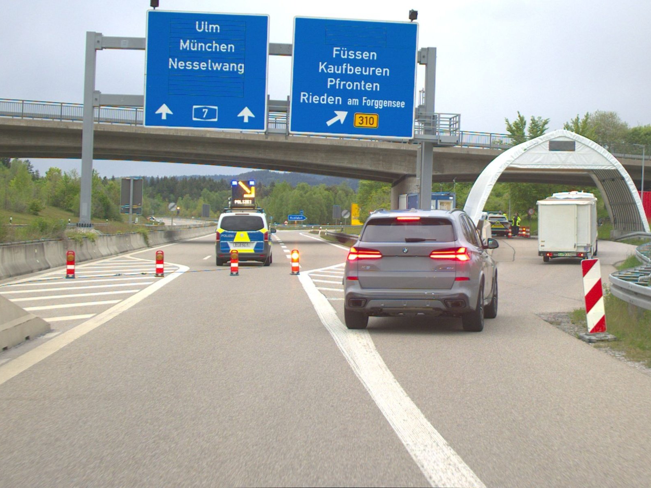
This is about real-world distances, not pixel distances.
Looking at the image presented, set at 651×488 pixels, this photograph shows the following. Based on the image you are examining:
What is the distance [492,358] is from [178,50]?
4530 cm

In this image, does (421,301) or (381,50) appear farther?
(381,50)

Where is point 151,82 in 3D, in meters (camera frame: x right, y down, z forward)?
(-7.42, -6.86, 59.67)

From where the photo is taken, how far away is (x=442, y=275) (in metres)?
18.8

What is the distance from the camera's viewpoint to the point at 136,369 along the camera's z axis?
1471 centimetres

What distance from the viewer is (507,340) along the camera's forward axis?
18.8 meters

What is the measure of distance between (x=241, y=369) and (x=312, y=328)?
5.89 metres

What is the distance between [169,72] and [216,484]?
173 feet

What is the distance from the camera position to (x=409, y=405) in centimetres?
1184

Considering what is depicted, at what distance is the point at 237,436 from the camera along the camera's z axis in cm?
1008

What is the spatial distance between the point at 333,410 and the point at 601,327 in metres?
8.33

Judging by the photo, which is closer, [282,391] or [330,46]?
[282,391]

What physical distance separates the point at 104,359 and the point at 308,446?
6462 mm

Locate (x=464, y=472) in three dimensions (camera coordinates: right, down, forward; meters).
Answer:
(0.86, 1.40, 8.60)

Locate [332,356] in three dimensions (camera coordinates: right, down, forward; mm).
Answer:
(79, 1308, 16387)

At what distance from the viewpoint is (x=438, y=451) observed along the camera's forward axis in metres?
9.47

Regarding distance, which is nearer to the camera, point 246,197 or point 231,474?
point 231,474

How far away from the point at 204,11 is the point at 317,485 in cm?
5307

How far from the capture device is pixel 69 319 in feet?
71.8

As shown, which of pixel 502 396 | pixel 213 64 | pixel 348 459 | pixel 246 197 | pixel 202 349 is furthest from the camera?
pixel 213 64

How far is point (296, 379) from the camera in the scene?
13901mm

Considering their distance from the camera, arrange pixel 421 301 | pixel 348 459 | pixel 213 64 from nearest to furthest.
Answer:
1. pixel 348 459
2. pixel 421 301
3. pixel 213 64

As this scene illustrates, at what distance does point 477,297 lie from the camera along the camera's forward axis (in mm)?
18737
